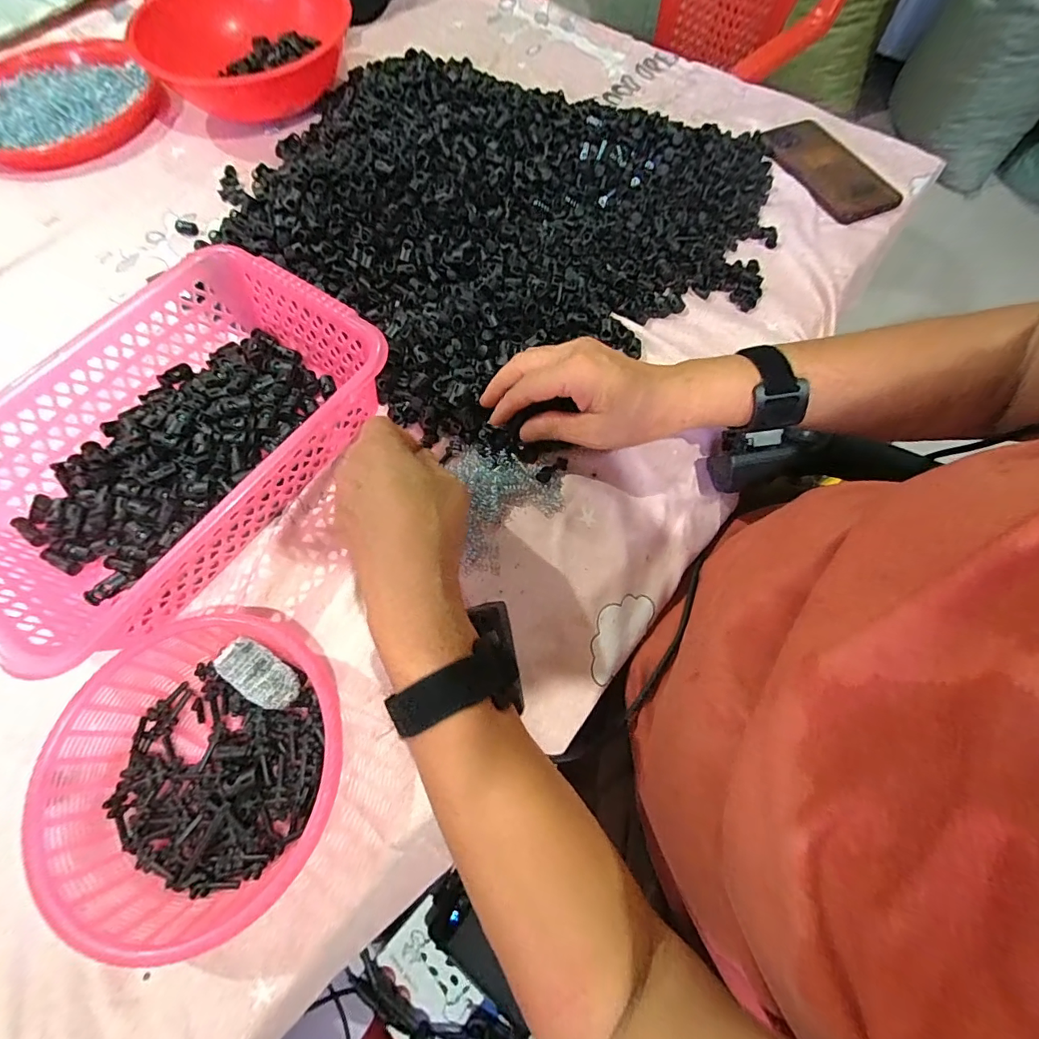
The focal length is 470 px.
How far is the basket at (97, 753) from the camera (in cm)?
28.4
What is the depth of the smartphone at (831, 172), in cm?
51.6
